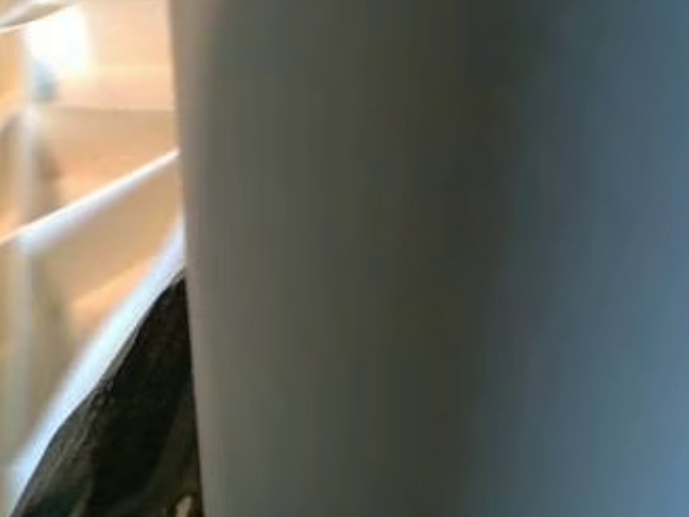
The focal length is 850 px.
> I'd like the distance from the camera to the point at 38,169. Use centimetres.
32 cm
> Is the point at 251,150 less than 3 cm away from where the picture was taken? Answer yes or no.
no
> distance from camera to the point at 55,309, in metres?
0.25 m
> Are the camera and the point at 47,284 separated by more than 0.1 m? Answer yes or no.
yes
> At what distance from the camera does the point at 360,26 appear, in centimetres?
5 cm
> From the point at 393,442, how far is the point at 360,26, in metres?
0.03 m
